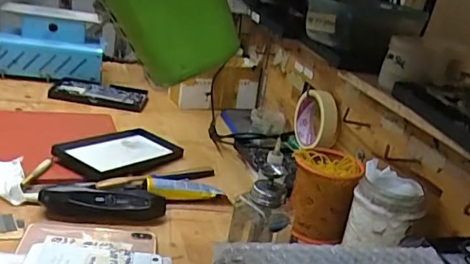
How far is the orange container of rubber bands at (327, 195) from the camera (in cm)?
65.5
